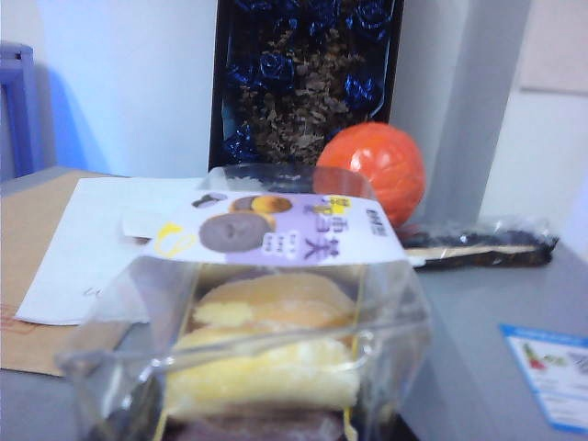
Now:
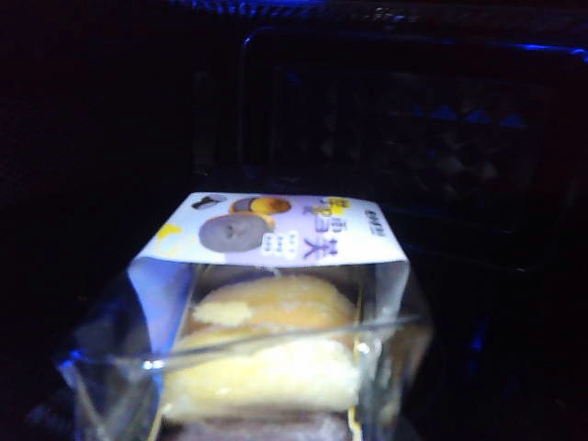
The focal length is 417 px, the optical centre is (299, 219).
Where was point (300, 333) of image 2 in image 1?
moved
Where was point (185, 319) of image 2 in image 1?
moved
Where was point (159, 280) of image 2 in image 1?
moved
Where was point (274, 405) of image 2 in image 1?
moved
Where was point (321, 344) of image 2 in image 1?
moved
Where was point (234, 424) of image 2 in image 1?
moved
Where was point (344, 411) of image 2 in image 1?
moved
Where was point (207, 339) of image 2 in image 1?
moved
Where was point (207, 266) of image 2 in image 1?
moved
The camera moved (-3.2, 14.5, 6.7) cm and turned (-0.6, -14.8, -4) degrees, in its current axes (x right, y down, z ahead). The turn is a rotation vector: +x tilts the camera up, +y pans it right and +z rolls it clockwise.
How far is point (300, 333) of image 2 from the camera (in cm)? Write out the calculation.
Same point in image 1: it moved, so can't triangulate
Depth by eye: about 8.7 cm
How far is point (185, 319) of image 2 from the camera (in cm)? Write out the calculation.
Same point in image 1: it moved, so can't triangulate
Depth by eye: about 9.1 cm
